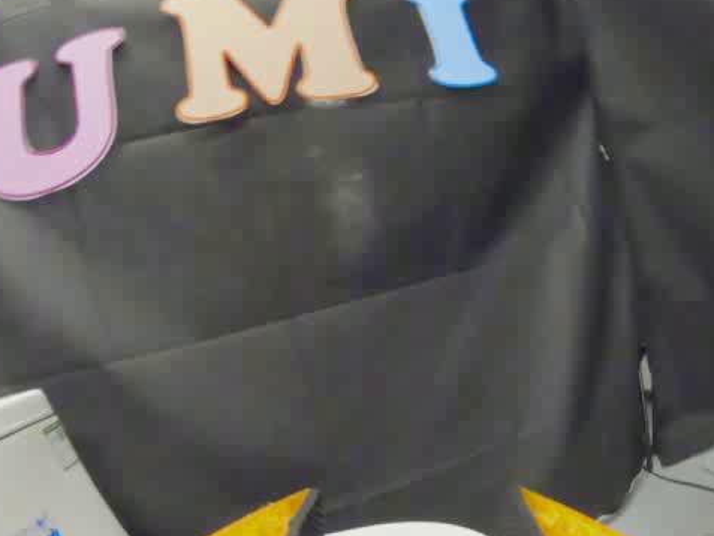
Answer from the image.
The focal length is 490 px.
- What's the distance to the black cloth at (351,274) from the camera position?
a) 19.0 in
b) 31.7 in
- b)
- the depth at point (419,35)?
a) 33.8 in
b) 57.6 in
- a)
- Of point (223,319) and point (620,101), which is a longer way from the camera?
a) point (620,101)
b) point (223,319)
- a)
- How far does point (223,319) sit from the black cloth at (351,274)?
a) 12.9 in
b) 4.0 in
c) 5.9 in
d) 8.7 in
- d)
